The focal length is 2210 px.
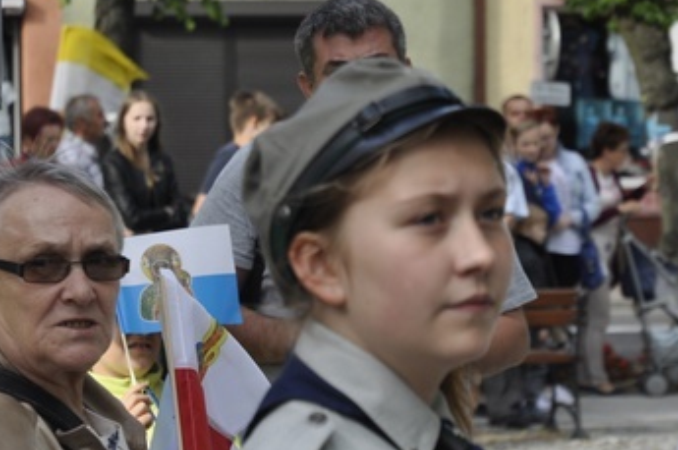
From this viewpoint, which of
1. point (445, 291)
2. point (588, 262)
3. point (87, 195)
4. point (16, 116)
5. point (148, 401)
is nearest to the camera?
point (445, 291)

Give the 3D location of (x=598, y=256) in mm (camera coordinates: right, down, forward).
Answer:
(1762, 214, 15032)

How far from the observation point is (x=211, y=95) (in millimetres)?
27535

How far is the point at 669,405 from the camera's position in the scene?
557 inches

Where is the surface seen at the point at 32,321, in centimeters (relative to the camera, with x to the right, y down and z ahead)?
(-54, 17, 389)

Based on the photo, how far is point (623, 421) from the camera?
44.1ft

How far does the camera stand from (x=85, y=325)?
3898 mm

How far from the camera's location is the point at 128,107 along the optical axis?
14.4 meters

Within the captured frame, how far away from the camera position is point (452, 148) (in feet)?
7.85

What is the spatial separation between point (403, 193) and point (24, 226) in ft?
5.73

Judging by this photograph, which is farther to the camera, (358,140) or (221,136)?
(221,136)

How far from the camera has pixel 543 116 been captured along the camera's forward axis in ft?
47.3

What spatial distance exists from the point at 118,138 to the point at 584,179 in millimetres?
3118

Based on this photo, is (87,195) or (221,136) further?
(221,136)

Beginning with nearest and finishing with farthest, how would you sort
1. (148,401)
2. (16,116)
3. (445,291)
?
(445,291) < (148,401) < (16,116)

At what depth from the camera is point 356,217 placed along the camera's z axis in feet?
7.77

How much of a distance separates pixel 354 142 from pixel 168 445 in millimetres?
2346

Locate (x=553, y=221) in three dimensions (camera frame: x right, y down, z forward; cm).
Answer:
(139, -3, 1433)

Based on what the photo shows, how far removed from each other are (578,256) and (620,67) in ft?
42.3

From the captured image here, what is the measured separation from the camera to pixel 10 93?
26.4 metres

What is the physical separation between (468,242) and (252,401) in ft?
7.45

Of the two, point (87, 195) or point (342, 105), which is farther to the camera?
point (87, 195)

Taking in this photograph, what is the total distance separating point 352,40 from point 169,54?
74.7 ft
